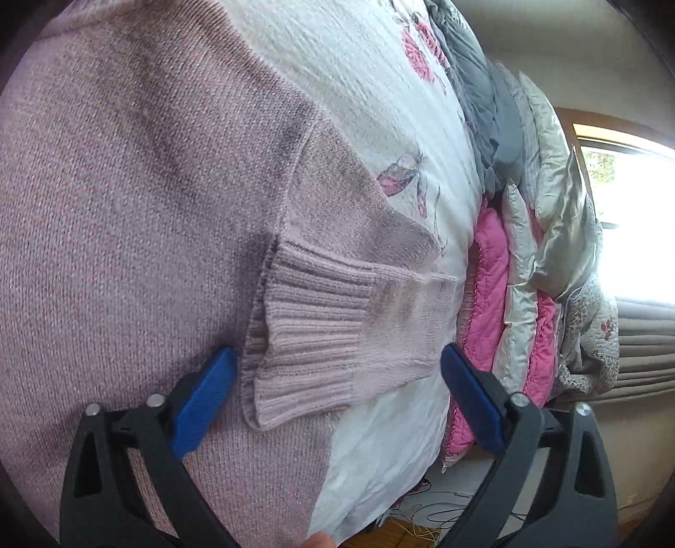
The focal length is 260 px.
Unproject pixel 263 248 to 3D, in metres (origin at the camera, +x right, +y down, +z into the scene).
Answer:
(-0.032, -0.012, 0.104)

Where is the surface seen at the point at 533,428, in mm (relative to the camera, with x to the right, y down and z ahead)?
(58, 45, 51)

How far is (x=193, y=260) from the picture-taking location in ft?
0.265

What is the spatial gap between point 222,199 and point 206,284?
3.2 centimetres

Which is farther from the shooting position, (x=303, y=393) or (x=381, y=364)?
(x=381, y=364)

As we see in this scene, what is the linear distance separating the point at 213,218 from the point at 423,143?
0.686ft

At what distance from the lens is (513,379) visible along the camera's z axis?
49.9 cm

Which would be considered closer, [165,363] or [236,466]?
[165,363]

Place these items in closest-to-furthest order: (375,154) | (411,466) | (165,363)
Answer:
(165,363)
(375,154)
(411,466)

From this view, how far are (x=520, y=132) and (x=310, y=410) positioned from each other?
88.2 cm

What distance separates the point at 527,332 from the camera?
514 mm

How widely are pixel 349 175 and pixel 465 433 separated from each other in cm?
70.1

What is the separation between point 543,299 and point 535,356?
15.5 cm

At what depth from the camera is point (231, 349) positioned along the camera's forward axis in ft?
0.306

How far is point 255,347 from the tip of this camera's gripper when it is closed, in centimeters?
4.4

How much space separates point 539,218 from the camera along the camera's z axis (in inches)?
20.83

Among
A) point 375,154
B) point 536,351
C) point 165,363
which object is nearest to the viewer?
point 165,363

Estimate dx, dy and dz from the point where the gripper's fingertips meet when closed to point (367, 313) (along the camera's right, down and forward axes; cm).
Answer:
(1.8, -1.1, 3.9)

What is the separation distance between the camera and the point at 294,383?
124 millimetres

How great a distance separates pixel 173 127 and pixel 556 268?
0.773 metres

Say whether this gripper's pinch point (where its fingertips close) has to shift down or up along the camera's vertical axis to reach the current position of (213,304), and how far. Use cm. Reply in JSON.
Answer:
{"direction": "up", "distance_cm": 2.5}

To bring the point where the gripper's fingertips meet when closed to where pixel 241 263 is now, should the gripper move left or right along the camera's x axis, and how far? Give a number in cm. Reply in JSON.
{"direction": "left", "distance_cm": 3.8}

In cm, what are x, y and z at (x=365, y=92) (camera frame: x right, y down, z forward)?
(1.8, -12.5, 14.3)

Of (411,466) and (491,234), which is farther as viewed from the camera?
(491,234)

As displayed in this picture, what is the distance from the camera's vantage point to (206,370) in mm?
78

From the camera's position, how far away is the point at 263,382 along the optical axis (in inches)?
4.26

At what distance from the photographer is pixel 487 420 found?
0.216ft
